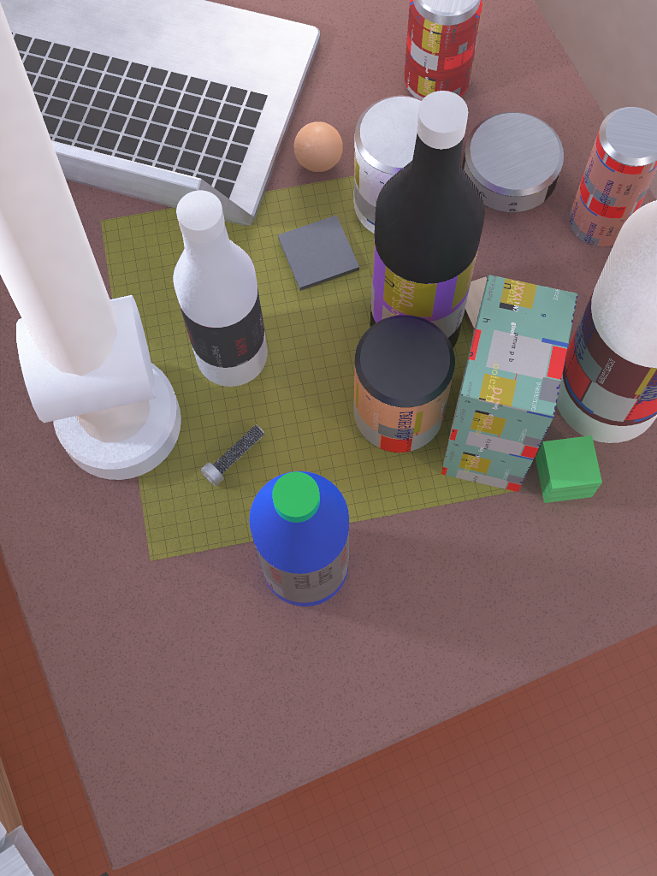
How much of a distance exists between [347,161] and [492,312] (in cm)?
30.7

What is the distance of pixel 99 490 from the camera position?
94.1 centimetres

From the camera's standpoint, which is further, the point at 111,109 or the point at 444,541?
the point at 111,109

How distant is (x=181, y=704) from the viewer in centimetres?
88.3

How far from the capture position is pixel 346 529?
31.11 inches

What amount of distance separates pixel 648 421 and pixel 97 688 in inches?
18.70

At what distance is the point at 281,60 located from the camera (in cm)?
106.4

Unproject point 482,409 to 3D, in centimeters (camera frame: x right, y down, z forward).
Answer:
(10.4, -1.9, 79.2)

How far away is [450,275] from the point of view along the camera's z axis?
32.52 inches

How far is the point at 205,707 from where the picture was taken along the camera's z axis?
0.882m

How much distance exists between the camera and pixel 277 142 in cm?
103.4

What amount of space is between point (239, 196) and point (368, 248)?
12.1cm

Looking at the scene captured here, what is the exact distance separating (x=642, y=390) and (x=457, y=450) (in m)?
0.142

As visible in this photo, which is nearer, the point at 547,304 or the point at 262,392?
the point at 547,304

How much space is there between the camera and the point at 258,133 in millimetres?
1038

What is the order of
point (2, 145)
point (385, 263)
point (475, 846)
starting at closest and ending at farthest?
point (2, 145), point (385, 263), point (475, 846)

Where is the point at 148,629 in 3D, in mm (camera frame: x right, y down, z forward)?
(-139, 148, 903)

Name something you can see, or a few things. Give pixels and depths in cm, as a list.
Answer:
- laptop (164, 93): 105.2 cm
- bottle (218, 295): 82.6 cm
